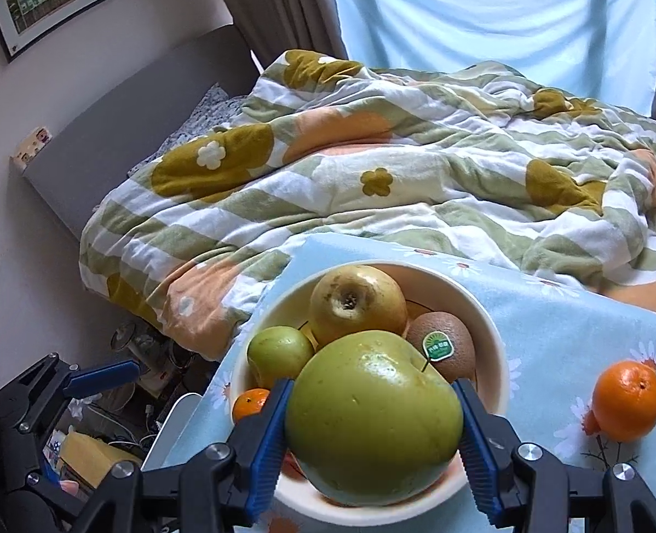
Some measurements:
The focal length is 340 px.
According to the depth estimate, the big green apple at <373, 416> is 7.6 cm from the camera.
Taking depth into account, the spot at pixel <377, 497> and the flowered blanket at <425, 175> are 62.6 cm apart.
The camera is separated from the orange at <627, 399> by 13.4 cm.
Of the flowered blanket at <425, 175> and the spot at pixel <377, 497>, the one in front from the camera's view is the spot at pixel <377, 497>.
